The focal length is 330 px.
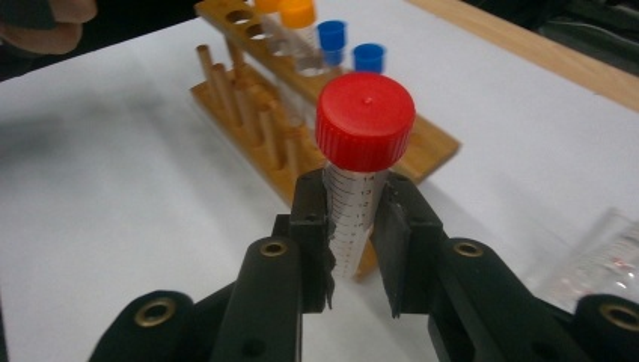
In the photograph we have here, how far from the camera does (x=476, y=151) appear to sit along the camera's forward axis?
0.913ft

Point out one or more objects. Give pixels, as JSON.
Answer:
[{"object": "red cap", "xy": [365, 122]}]

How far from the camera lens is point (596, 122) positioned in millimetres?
295

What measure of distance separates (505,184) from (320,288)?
23.2 centimetres

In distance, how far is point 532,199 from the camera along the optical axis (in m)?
0.248

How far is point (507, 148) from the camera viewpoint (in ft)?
0.918

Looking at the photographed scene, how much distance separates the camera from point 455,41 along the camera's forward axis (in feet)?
1.251

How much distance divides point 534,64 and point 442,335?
425 millimetres

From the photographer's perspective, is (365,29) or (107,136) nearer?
(107,136)

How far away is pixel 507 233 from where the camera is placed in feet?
0.757

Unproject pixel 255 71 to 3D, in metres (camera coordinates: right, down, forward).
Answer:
(-0.064, -0.110, 0.329)

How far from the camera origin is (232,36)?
0.249 metres

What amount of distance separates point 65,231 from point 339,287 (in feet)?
0.679

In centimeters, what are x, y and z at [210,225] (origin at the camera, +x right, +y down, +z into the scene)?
(-8.0, 3.3, 24.1)

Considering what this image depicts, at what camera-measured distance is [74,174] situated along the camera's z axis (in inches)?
10.85

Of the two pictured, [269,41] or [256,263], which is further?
[269,41]

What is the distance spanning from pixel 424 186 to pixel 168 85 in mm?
279

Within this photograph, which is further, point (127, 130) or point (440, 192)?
point (127, 130)
